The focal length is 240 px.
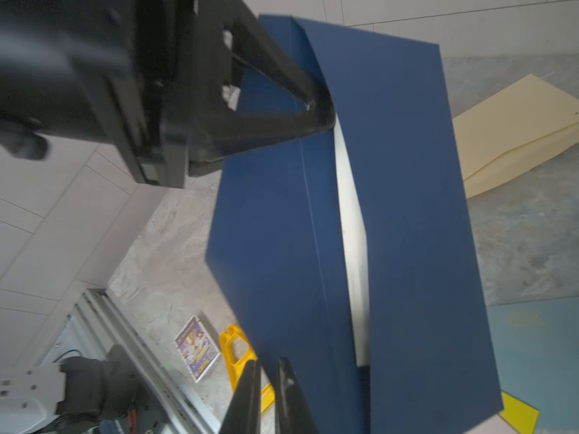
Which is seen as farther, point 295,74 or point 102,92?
point 295,74

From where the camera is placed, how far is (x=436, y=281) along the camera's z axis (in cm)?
15.0

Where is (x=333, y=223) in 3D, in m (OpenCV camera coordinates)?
(0.023, 0.004, 0.136)

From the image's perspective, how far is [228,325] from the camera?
415 mm

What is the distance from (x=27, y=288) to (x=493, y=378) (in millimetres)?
789

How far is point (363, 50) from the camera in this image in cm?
15.3

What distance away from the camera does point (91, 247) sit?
56.8 centimetres

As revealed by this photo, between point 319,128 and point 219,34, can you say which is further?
point 319,128

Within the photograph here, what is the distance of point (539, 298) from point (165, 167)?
0.410m

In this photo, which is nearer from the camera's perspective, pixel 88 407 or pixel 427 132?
pixel 427 132

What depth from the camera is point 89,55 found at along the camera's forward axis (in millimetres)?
57

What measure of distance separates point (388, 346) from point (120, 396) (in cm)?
47.4

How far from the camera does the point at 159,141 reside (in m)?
0.100

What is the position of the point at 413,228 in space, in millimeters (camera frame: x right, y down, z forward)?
(71, 7, 148)

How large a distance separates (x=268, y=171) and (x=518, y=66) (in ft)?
1.769

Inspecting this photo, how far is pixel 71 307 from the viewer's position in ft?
1.847

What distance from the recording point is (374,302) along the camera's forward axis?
0.421ft

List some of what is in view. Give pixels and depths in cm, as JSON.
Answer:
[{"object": "white letter paper", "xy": [353, 225], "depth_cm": 13.6}, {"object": "dark blue envelope", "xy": [418, 225], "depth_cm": 15.0}]
